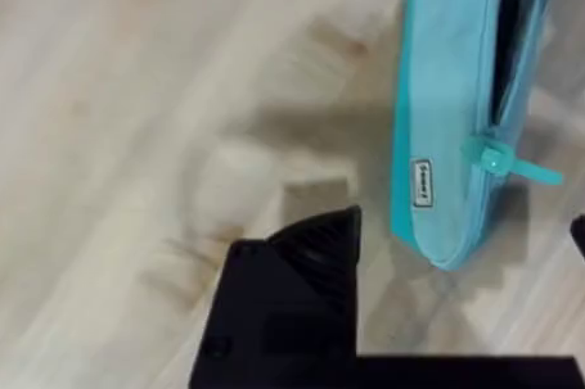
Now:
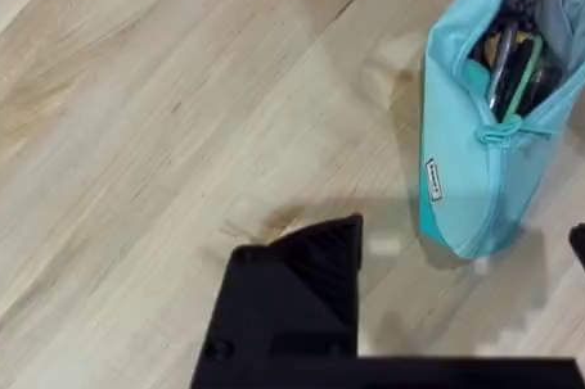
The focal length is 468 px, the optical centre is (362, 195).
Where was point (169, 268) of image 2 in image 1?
[105, 299]
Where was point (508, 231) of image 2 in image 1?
[487, 236]
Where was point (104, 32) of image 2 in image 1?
out of view
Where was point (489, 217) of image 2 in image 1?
[470, 237]
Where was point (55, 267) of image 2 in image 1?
out of view
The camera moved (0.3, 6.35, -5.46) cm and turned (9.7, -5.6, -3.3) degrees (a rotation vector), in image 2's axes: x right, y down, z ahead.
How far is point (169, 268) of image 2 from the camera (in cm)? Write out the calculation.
Same point in image 1: (105, 299)
Lens distortion: small
Corrected for the turn = (105, 299) rotated by (-9.7, 5.6, 3.3) degrees = (143, 365)
Disparity in y = 365 − 268 = 97 px
Pixels from centre = 365 − 195 = 170 px
Depth = (focal length × move down − pixels from centre × move ahead) / disparity = (468 × 6.35 − 170 × (-5.46)) / 97 = (2971.8 − (-928.2)) / 97 = 3900 / 97 = 40.2 cm
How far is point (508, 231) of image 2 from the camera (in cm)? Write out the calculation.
Same point in image 1: (487, 236)
Lens distortion: small
Corrected for the turn = (487, 236) rotated by (-9.7, 5.6, 3.3) degrees = (537, 330)
Disparity in y = 330 − 231 = 99 px
Pixels from centre = 330 − 195 = 135 px
Depth = (focal length × move down − pixels from centre × move ahead) / disparity = (468 × 6.35 − 135 × (-5.46)) / 99 = (2971.8 − (-737.1)) / 99 = 3708.9 / 99 = 37.5 cm
